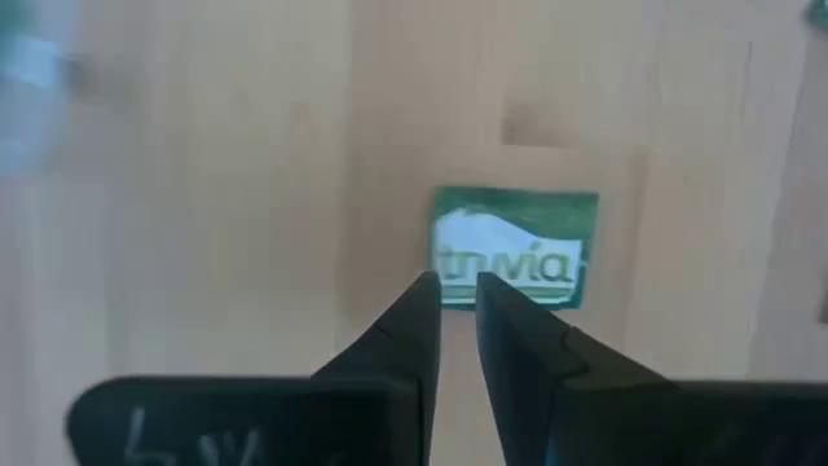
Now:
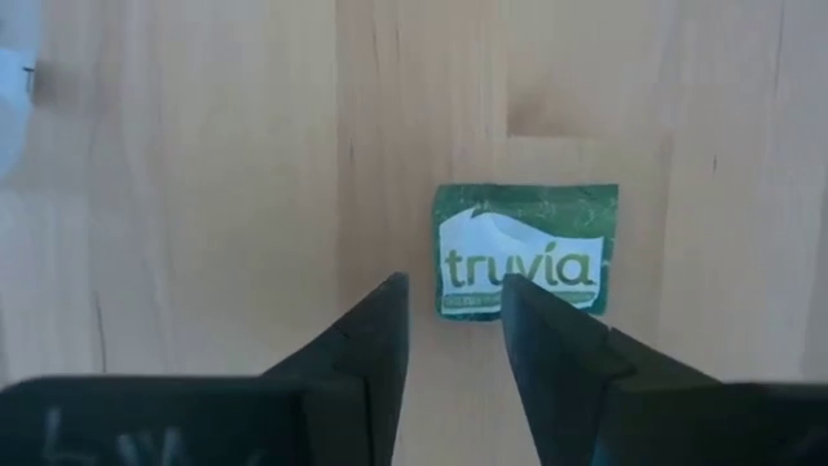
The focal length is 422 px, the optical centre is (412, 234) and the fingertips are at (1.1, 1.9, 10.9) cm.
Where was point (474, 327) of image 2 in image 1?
[463, 316]
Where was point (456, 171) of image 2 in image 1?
[454, 173]
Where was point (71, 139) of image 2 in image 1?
[104, 128]
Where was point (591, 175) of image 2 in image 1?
[575, 183]
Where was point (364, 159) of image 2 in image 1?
[369, 160]
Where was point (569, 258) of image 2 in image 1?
[551, 257]
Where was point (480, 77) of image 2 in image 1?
[480, 88]
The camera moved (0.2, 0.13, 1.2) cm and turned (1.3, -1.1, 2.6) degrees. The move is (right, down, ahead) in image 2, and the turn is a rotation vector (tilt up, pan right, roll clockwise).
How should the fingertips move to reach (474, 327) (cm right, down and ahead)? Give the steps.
In image 1: (463, 316)
Lens distortion: small
With the camera's turn undone = (463, 316) rotated by (-1.3, 1.1, -2.6) degrees = (475, 324)
Shift in y = 324 − 327 = -3 px, too small to triangulate
Depth by eye ≈ 11.7 cm
Right of the camera = (x − centre x) × depth ÷ focal length = (474 − 412) × 11.7 ÷ 422 = 1.7 cm
Down from the camera = (y − centre y) × depth ÷ focal length = (327 − 234) × 11.7 ÷ 422 = 2.6 cm
From the fingertips = (right, down, depth) − fingertips = (1.7, 2.6, 11.7) − (1.1, 1.9, 10.9) = (0.6, 0.7, 0.8) cm
Would closing now pinch that exact spot? yes
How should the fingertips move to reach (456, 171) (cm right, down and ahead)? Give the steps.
In image 1: (454, 173)
Lens distortion: small
With the camera's turn undone = (454, 173) rotated by (-1.3, 1.1, -2.6) degrees = (459, 181)
Shift in y = 181 − 171 = 10 px
Pixels from centre = 181 − 234 = -53 px
Depth = (focal length × move down − pixels from centre × move ahead) ÷ shift = (422 × 0.13 − (-53) × 1.2) ÷ 10 = (54.86 − (-63.6)) ÷ 10 = 118.46 ÷ 10 = 11.8 cm
Right of the camera = (x − centre x) × depth ÷ focal length = (456 − 412) × 11.8 ÷ 422 = 1.2 cm
Down from the camera = (y − centre y) × depth ÷ focal length = (171 − 234) × 11.8 ÷ 422 = -1.8 cm
From the fingertips = (right, down, depth) − fingertips = (1.2, -1.8, 11.8) − (1.1, 1.9, 10.9) = (0.1, -3.7, 0.9) cm
Would closing now pinch that exact spot? no
